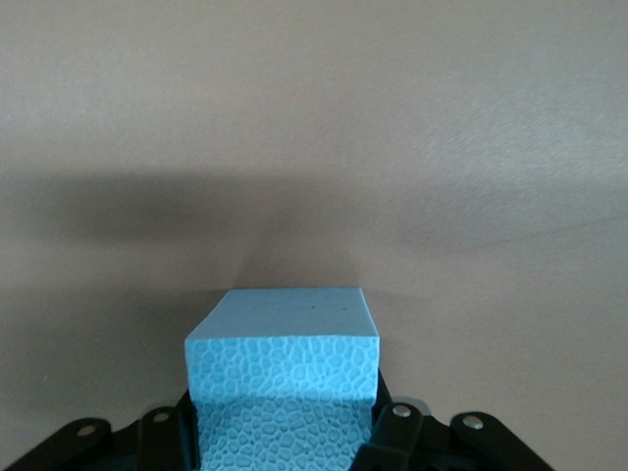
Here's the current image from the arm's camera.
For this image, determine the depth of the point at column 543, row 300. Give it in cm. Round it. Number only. 17
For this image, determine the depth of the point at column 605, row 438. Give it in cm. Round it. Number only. 18
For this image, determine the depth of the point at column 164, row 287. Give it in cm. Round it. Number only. 18
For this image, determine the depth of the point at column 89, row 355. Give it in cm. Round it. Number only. 18
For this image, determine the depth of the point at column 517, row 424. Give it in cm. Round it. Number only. 18
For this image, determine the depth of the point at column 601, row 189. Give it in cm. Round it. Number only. 16
